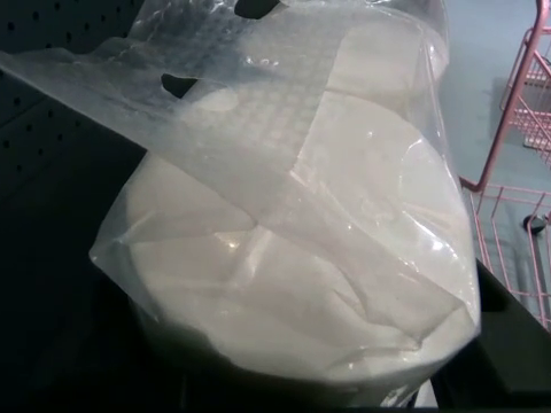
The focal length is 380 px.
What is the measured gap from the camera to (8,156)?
321 millimetres

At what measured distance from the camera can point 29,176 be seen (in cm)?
34.2

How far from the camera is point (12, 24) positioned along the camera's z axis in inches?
11.54

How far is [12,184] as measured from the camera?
0.33 metres

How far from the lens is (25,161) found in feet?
1.11

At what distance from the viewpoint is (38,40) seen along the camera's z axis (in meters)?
0.32
